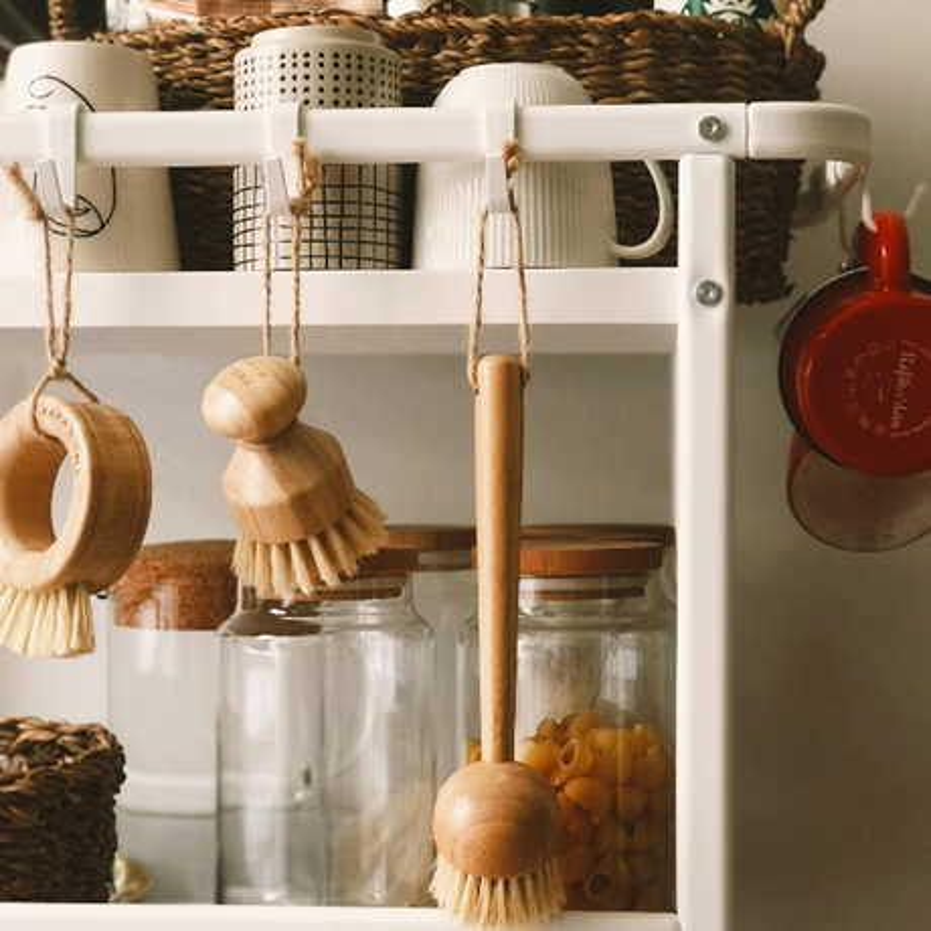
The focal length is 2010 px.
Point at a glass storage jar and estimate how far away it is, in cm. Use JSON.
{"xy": [594, 715], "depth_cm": 95.1}
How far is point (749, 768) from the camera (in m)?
1.147
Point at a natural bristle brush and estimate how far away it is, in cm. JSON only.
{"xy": [498, 790], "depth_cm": 83.3}
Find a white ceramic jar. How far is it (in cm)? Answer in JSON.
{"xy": [345, 187], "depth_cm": 92.4}
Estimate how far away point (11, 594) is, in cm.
87.2
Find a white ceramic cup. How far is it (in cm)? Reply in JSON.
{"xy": [537, 191], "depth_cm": 91.0}
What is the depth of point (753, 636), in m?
1.150
